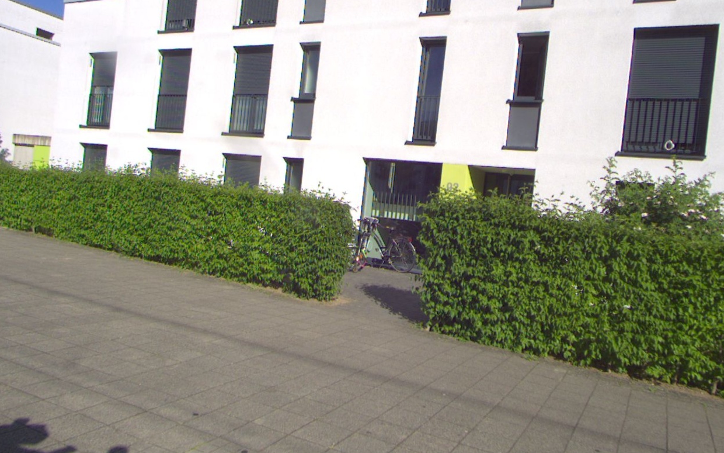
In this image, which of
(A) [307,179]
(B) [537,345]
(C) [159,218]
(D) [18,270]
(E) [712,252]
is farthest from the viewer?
(A) [307,179]

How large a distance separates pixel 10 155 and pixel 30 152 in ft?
8.32

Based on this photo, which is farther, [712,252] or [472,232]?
[472,232]

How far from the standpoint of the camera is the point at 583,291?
20.2 feet

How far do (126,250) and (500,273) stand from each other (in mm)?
7641

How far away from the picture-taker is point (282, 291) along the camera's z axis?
29.7ft

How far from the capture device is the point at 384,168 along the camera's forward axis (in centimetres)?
1502

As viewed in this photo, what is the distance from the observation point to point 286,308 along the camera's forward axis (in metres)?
7.43

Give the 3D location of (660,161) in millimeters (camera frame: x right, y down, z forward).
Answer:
(5544, -1167, 10575)

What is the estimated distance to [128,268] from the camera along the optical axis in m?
9.42

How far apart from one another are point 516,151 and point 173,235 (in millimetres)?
6964

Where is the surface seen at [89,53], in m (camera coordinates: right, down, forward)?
(-8.89, -5.43, 18.96)

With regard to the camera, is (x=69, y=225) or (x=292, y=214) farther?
(x=69, y=225)

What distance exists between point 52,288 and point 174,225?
318 cm

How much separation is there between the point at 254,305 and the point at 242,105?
9593mm

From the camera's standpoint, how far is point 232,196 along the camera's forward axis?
9448 millimetres

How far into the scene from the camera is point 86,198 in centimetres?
1204

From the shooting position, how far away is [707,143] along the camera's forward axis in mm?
10245

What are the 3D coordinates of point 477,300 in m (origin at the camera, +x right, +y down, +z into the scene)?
(1.36, 0.82, 6.68)

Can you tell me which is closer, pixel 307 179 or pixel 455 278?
pixel 455 278

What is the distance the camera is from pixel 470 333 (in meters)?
6.73

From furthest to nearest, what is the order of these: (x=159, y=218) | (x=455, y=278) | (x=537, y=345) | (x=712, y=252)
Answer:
1. (x=159, y=218)
2. (x=455, y=278)
3. (x=537, y=345)
4. (x=712, y=252)

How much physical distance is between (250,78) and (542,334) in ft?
38.8
